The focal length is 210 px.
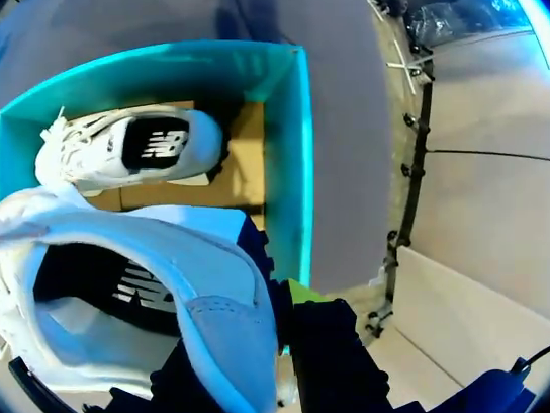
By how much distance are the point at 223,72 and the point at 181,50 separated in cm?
5.8

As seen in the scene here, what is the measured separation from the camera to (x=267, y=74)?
18.3cm

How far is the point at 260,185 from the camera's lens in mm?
293

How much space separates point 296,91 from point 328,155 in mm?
170

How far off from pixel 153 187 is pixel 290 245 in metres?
0.198

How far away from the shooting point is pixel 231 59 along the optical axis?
149mm

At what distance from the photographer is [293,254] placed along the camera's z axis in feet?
0.641

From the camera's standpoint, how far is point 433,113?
1.147 metres

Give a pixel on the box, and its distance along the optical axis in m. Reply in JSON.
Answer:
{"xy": [297, 153], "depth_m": 0.171}

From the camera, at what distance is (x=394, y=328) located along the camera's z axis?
1.323 metres

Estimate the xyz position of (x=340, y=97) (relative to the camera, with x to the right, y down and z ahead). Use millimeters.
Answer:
(106, -174, 302)

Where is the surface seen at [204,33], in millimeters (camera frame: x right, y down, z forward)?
(-105, -258, 231)

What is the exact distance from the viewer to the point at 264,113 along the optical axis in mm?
275

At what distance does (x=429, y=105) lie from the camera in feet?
3.902

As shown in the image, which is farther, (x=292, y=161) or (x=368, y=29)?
(x=368, y=29)

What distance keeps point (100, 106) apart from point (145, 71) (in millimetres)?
126

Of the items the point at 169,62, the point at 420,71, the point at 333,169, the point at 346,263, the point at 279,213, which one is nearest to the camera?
the point at 169,62

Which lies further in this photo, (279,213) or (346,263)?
(346,263)
